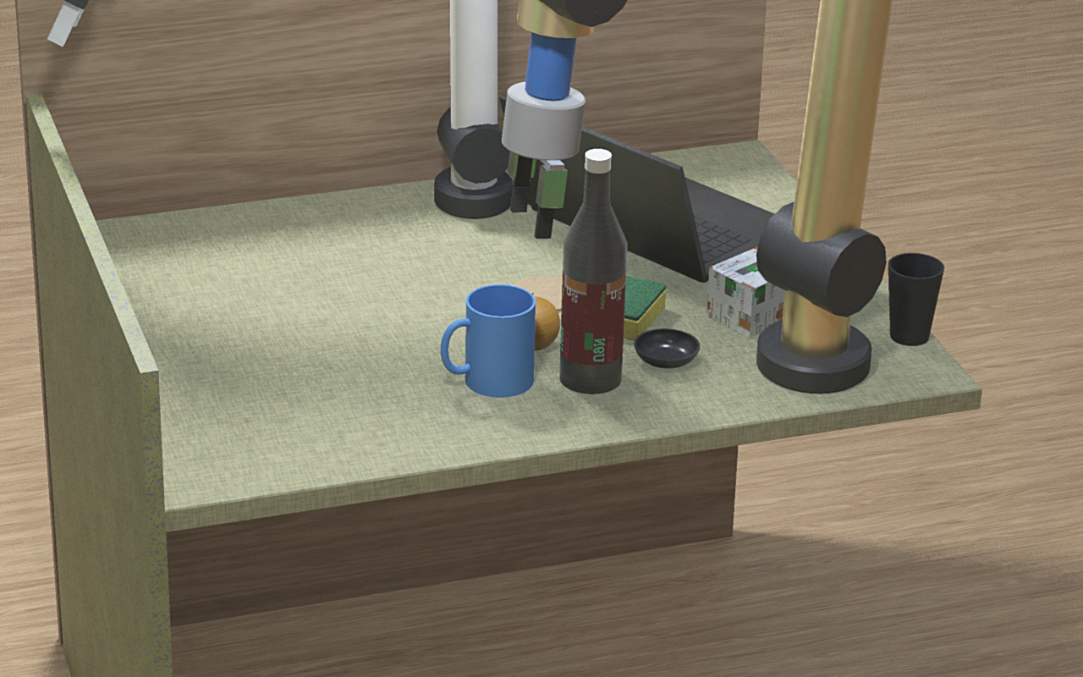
Query: Distance between point (519, 389) and the bottle @ (593, 288) please
Report lengths in m. Leave out the unit.
Result: 0.16
Query: How much is the distance from point (343, 357) to the cup @ (913, 296) in m? Leave out the unit.
Result: 0.71
Query: how far away is the cup @ (913, 296) from the camera in this shot
Report lengths in m. Leave out the unit.
Result: 3.67
Query: From this vantage point, how far off is the bowl @ (667, 348) in m? Leave out the unit.
Result: 3.68
Query: What's nearer the camera in this picture, the mug @ (496, 341) or point (666, 98)?
Result: mug @ (496, 341)
Query: What depth does the camera see the bottle @ (593, 288) at in m? Leave out the unit.
Result: 3.52
